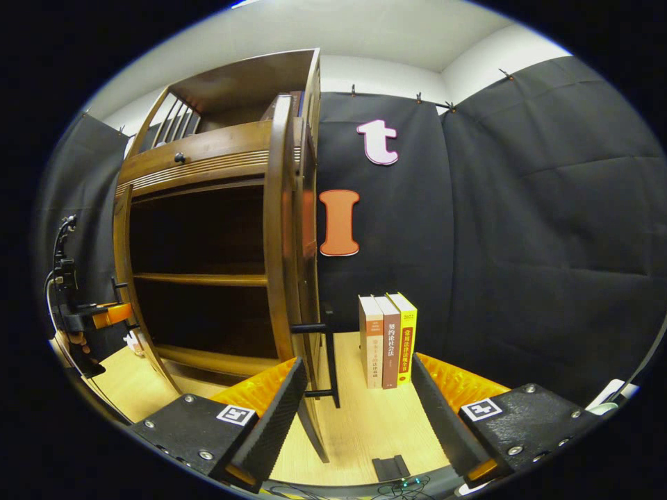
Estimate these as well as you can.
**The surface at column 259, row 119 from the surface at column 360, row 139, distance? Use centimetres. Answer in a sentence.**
As the crow flies, the surface at column 259, row 119 to the surface at column 360, row 139 is 44.2 centimetres.

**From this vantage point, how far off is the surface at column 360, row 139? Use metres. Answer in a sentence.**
The surface at column 360, row 139 sits 0.888 metres from the camera.

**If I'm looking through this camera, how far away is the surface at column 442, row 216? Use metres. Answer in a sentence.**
From the viewpoint of this photo, the surface at column 442, row 216 is 0.874 metres away.

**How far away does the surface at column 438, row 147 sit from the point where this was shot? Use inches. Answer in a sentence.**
In camera coordinates, the surface at column 438, row 147 has a depth of 36.4 inches.

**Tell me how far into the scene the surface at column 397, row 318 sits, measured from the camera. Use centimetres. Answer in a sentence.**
In this image, the depth of the surface at column 397, row 318 is roughly 32.1 centimetres.

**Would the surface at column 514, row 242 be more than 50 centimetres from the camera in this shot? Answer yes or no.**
yes

